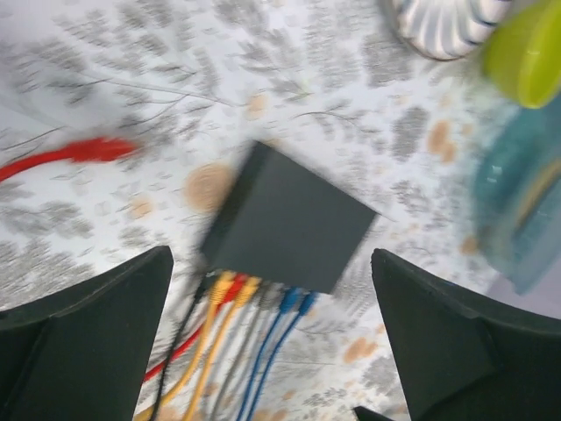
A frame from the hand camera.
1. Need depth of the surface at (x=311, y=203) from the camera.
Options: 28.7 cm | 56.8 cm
28.7 cm
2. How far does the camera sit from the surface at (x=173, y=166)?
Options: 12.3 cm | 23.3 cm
23.3 cm
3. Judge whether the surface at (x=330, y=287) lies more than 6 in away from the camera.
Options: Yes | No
Yes
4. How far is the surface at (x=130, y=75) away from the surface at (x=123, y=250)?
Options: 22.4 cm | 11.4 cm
11.4 cm
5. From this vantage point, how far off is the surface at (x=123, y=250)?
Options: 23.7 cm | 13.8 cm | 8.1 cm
23.7 cm
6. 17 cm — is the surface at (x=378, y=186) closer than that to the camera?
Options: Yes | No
No
